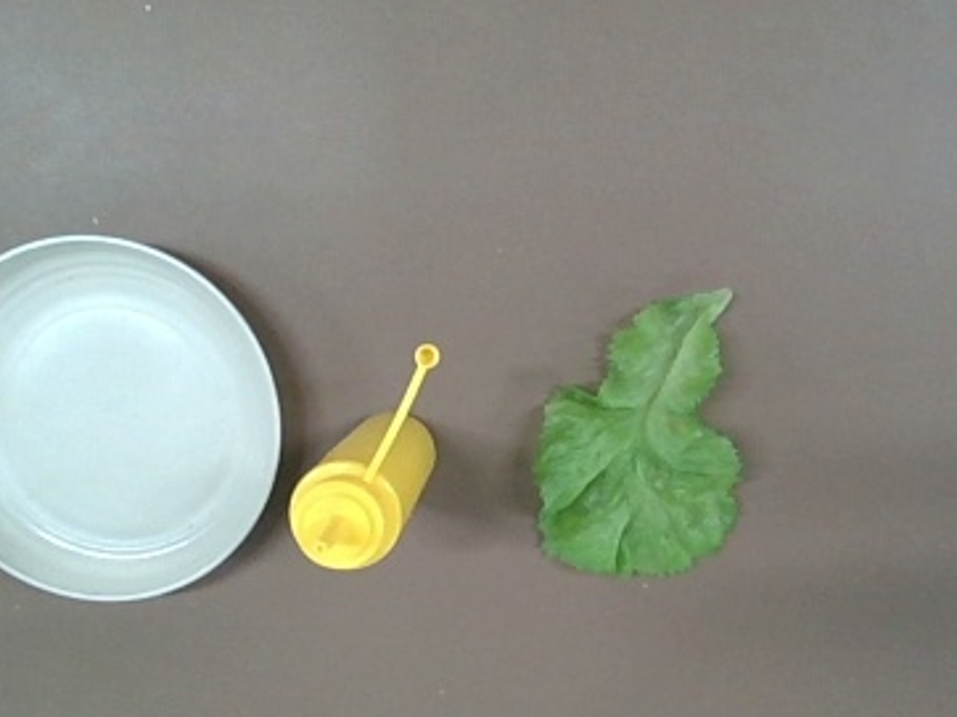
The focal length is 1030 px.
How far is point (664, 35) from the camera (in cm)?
53.4
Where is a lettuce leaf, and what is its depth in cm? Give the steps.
Position in the image: (635, 477)
Endpoints: (629, 324), (644, 575)
Size in the image = √((644 - 629)² + (575 - 324)²) = 251 px
Real size ≈ 14.0 cm
Depth = focal length · real size / size in the image = 1030 · 14.0 / 251 = 57.5 cm
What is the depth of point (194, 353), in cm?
55.6
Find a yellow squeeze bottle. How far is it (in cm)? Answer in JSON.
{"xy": [355, 501], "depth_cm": 41.7}
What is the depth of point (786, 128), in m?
0.541
